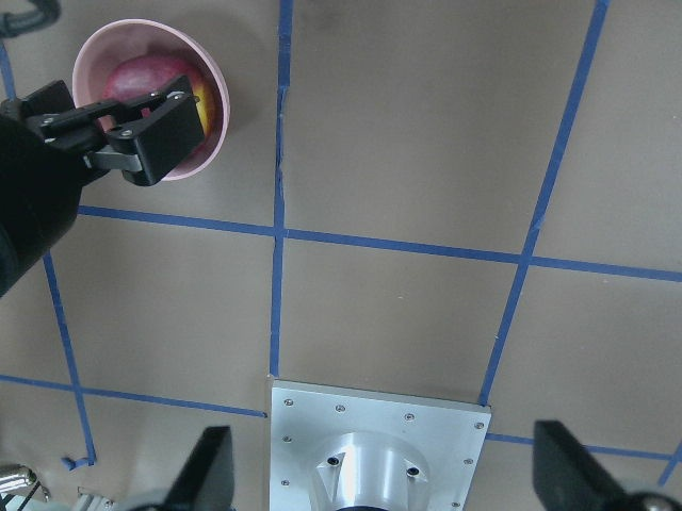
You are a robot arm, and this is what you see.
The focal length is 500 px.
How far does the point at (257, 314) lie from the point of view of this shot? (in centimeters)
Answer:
52.2 cm
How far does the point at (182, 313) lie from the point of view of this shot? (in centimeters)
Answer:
52.9 cm
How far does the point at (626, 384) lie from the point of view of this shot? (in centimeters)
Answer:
52.5 cm
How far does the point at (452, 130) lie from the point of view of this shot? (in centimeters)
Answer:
41.3 cm
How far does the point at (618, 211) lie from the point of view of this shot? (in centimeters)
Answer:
43.6 cm
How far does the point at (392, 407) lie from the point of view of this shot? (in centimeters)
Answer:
55.6 cm
